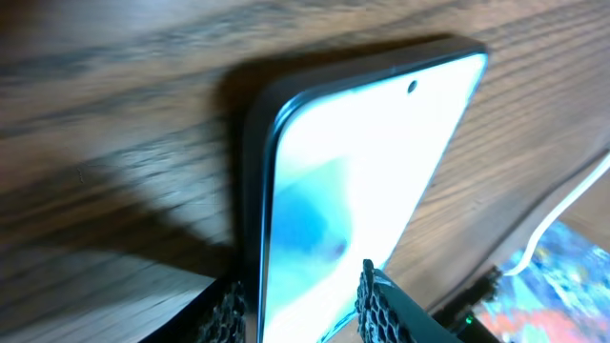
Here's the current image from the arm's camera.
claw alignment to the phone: right 0.4 inches, then up 2.0 inches
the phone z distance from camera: 2.7 inches
